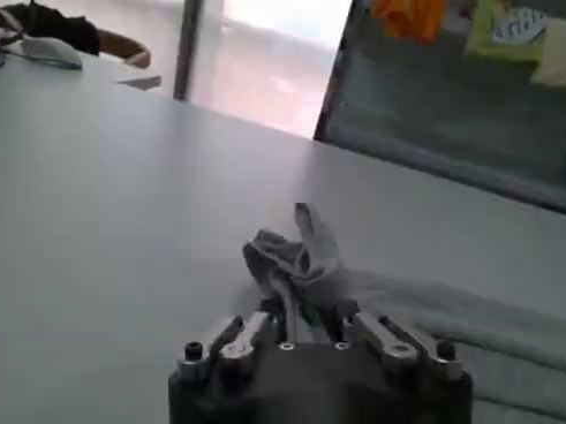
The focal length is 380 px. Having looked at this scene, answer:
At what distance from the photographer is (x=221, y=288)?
22.9 cm

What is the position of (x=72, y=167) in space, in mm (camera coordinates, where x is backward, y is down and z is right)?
(-331, -39, -184)

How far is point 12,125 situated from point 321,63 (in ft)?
4.590

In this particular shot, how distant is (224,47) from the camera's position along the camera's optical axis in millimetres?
1679

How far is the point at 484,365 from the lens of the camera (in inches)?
8.35

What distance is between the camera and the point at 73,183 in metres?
0.306

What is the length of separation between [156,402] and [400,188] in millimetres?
406

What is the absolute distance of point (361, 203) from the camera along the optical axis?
411mm

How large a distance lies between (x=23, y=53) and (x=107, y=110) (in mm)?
304

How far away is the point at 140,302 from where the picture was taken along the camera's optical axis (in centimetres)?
20.5

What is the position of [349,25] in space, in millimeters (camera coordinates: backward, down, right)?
(-943, -461, 166)

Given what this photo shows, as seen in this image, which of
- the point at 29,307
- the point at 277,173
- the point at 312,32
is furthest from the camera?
the point at 312,32

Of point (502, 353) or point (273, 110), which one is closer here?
point (502, 353)

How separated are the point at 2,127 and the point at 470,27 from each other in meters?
1.058

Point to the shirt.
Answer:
[301, 259]

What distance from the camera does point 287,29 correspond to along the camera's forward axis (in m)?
1.591

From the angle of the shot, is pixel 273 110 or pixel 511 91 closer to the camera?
pixel 511 91

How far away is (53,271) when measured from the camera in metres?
0.210
